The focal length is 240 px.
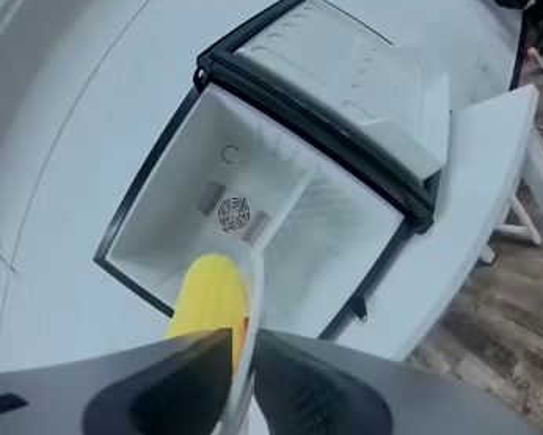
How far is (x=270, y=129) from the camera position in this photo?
39.6 centimetres

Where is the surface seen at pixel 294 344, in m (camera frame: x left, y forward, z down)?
(-0.010, 0.091, 0.052)

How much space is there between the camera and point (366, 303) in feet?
1.37

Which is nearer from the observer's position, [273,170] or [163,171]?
[163,171]

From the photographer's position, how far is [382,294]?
1.310ft

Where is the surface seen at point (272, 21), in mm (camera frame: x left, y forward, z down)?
(-10, 385, -385)

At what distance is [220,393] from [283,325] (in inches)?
18.87

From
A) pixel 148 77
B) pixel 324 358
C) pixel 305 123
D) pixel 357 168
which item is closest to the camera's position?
pixel 324 358

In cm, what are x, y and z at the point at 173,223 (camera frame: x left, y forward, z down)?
(25.1, 57.5, 1.7)

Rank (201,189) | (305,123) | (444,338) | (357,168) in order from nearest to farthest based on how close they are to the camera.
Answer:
1. (305,123)
2. (357,168)
3. (201,189)
4. (444,338)

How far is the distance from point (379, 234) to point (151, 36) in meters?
1.34

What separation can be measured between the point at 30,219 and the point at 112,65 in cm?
94.2

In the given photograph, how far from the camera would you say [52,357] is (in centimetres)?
93.1

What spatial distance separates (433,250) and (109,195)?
3.905ft

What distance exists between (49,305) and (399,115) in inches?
65.97

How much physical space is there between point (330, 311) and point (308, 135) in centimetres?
31.3

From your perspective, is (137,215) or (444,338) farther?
(444,338)

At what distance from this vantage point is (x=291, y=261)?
1.985 ft

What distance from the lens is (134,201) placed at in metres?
0.37

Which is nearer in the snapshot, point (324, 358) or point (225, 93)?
point (324, 358)

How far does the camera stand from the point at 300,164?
48.8cm

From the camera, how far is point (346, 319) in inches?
16.68

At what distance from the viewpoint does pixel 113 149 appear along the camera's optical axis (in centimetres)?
94.1
